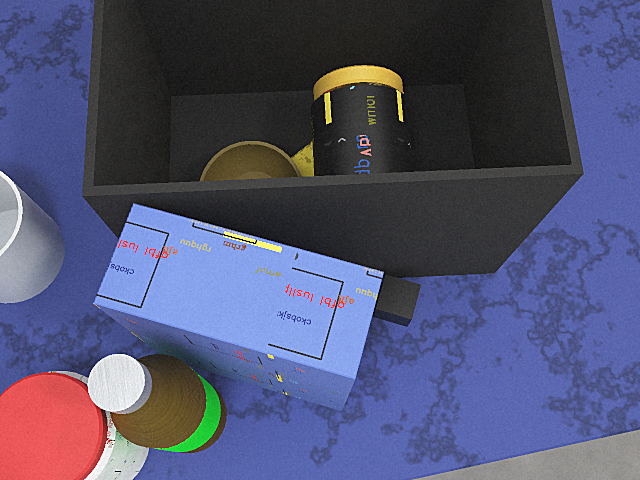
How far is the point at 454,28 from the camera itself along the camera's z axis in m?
0.597

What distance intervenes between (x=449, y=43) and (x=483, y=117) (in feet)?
0.239

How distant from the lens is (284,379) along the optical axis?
48.5 cm

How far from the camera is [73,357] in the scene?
1.967ft

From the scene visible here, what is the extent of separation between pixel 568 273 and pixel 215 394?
13.01 inches

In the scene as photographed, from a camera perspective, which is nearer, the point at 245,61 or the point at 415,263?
the point at 415,263

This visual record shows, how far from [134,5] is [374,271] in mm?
300

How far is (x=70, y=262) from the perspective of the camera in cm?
62.7

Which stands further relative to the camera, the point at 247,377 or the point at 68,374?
the point at 247,377

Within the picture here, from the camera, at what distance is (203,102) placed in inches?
26.61

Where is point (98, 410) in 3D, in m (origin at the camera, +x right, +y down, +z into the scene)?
(-0.147, 0.113, 0.460)

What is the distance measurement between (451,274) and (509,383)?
106 mm

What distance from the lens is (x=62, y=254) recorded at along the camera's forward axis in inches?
24.56

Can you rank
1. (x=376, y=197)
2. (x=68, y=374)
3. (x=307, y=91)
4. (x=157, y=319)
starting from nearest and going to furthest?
(x=157, y=319) < (x=376, y=197) < (x=68, y=374) < (x=307, y=91)

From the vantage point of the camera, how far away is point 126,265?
405mm

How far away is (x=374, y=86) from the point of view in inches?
21.60

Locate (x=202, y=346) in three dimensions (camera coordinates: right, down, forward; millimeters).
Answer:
(-75, 68, 442)
